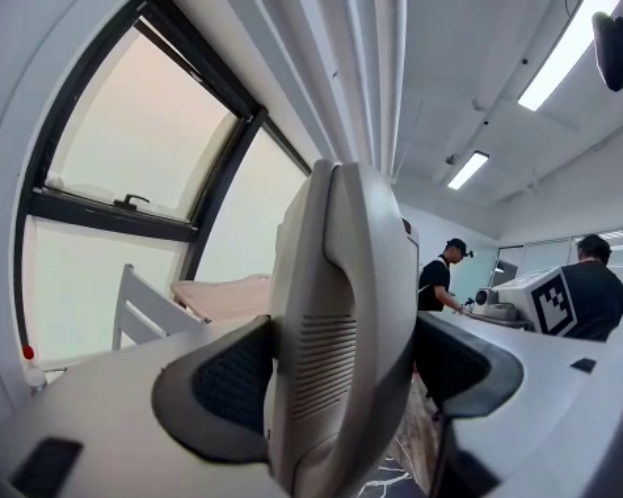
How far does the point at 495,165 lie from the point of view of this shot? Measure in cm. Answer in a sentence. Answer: From the viewpoint of this photo, the point at 495,165 is 236.9 cm away.
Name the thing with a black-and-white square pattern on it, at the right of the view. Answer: a white box-shaped object with a printed marker
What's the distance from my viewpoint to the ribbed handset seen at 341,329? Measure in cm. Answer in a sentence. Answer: The depth at the ribbed handset seen at 341,329 is 10.7 cm.
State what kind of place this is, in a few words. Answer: an indoor room with large windows
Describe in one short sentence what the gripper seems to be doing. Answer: The gripper is holding a beige object between its two fingers.
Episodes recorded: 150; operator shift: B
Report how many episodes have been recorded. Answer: 150 episodes
